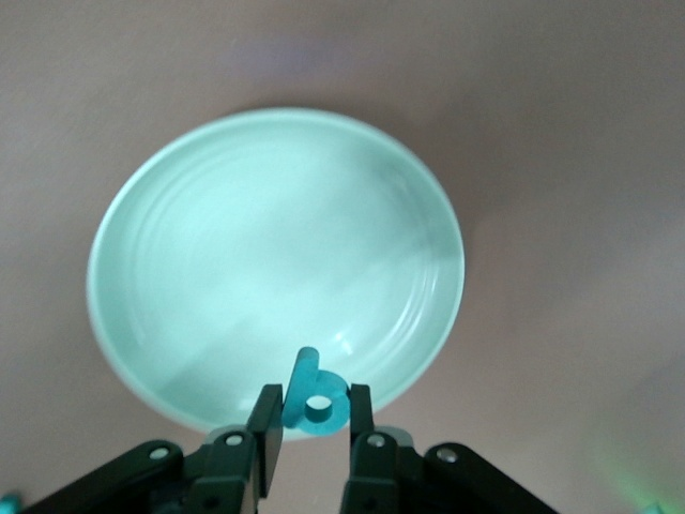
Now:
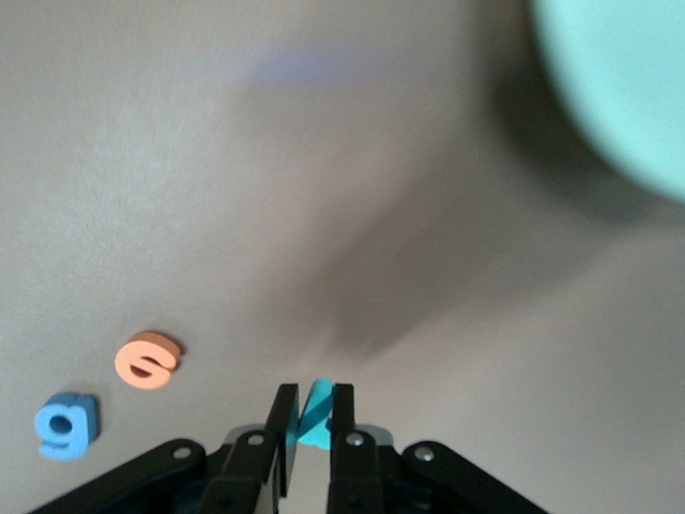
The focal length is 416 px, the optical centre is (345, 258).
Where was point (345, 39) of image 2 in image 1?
[5, 329]
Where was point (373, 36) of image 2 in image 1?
[26, 328]
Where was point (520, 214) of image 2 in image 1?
[159, 418]
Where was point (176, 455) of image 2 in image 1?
on the gripper
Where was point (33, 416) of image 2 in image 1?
out of view
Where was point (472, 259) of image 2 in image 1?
[130, 441]
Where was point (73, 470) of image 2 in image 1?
out of view
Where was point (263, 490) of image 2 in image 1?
on the gripper
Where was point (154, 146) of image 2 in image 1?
out of view
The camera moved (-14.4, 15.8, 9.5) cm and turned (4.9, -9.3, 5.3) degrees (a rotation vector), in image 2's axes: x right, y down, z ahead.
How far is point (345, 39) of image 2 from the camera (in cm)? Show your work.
Match in image 1: (5, 329)
Lens distortion: small
With the camera's turn undone = (5, 329) rotated by (-4.9, 9.3, -5.3) degrees = (108, 382)
Parallax in y = 382 - 39 = 343 px
Pixels from centre = 382 - 258 = 124 px
Depth = (focal length × move down - pixels from centre × move ahead) / parallax = (416 × 15.8 - 124 × 9.5) / 343 = (6572.8 - 1178) / 343 = 5394.8 / 343 = 15.7 cm
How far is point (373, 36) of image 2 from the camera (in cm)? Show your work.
Match in image 1: (26, 328)
Lens distortion: small
With the camera's turn undone = (26, 328) rotated by (-4.9, 9.3, -5.3) degrees = (126, 380)
Parallax in y = 380 - 36 = 344 px
Pixels from centre = 380 - 258 = 122 px
Depth = (focal length × move down - pixels from centre × move ahead) / parallax = (416 × 15.8 - 122 × 9.5) / 344 = (6572.8 - 1159) / 344 = 5413.8 / 344 = 15.7 cm
